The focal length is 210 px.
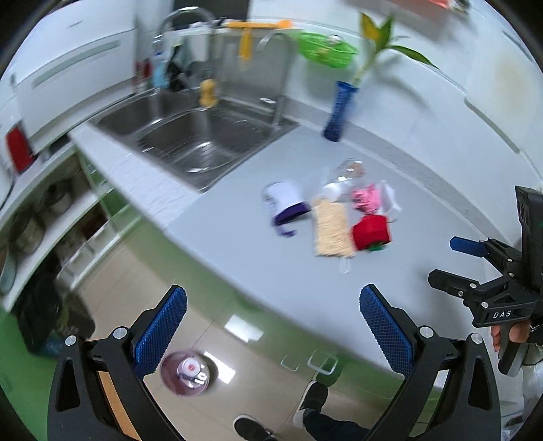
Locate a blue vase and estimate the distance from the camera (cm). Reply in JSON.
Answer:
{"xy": [338, 112], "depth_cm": 47.8}

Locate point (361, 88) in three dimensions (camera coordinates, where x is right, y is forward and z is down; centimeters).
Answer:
(24.5, 44.6, -39.5)

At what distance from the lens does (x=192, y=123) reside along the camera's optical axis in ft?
1.942

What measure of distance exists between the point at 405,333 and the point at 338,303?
21.5 cm

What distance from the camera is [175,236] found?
28.7cm

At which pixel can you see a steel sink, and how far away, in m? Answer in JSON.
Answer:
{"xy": [197, 136], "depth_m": 0.631}

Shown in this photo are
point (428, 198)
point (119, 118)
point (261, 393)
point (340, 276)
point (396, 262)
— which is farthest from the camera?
point (261, 393)

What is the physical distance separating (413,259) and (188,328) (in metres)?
1.006

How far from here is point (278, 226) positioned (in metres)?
0.327

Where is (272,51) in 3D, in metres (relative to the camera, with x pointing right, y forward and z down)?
(-0.005, 0.480, -0.565)

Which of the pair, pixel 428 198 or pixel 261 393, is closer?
pixel 428 198

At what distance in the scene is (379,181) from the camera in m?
0.467

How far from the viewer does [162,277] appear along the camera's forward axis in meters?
1.041

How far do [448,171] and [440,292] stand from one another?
38.5 cm

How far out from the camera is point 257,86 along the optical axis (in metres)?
0.599

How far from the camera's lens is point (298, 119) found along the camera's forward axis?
601 millimetres

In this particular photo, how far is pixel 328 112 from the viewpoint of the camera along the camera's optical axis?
547mm

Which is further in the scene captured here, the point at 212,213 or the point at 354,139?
the point at 354,139

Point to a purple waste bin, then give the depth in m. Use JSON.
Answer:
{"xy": [187, 373], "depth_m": 0.736}

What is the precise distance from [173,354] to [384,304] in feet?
3.053
